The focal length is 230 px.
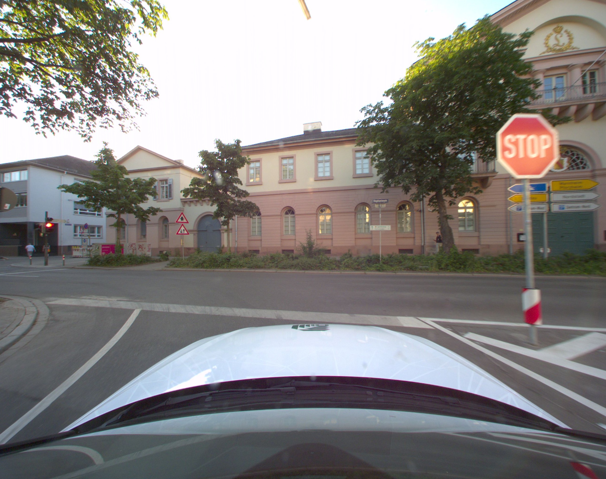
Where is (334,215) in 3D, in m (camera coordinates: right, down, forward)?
(2.19, -1.76, 18.17)

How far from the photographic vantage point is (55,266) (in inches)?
623

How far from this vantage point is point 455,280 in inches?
316

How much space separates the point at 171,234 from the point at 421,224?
72.2 ft

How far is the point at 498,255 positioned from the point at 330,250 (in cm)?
1047

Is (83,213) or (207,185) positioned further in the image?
(83,213)

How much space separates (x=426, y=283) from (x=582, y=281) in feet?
17.7

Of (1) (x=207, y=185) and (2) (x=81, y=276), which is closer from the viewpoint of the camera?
(2) (x=81, y=276)

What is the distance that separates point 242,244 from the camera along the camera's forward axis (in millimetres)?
20015

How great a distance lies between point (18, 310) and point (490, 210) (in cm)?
2151

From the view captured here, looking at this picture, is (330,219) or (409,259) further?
(330,219)

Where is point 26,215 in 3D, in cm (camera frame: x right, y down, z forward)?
(-3261, -266, 2633)

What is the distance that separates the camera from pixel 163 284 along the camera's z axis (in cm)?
790

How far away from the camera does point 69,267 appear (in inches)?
599

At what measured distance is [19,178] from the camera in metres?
26.7

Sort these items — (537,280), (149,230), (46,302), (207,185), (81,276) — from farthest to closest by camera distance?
(149,230) → (207,185) → (81,276) → (537,280) → (46,302)

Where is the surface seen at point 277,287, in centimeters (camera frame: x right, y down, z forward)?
(-98, 158, 740)

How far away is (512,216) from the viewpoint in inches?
584

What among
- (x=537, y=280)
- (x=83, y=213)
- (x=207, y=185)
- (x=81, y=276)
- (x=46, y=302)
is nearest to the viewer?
(x=46, y=302)

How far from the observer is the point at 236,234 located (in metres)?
20.0

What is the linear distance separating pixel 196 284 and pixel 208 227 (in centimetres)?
1515

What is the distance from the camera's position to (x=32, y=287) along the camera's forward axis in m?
7.87

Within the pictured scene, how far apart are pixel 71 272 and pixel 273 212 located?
12.8 m
